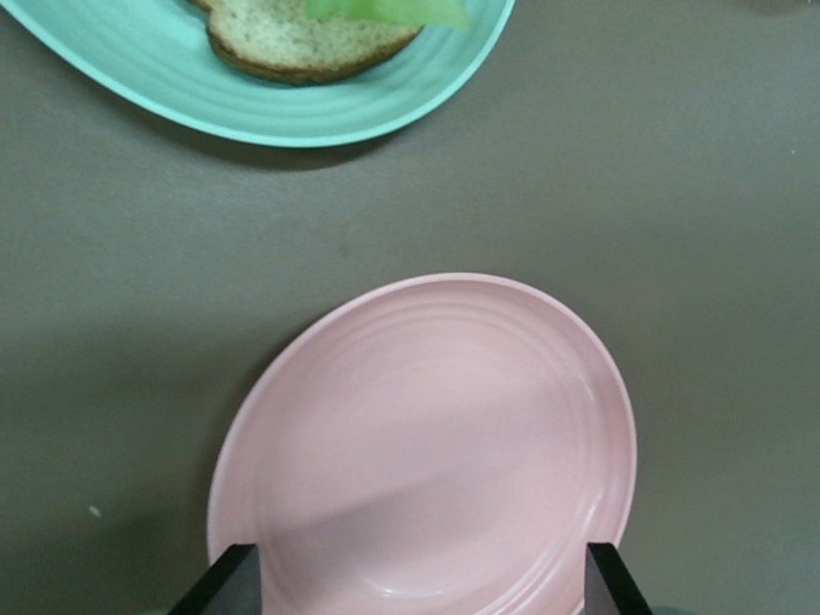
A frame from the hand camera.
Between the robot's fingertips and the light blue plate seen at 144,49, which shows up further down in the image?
the robot's fingertips

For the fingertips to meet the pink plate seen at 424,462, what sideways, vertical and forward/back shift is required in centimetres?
0.6 left / 0.0 up / 9.3 forward

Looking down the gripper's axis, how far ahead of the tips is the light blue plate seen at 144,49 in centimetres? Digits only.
3.1

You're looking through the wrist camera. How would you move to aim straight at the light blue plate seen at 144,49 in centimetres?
9.5 left / 15.9 up

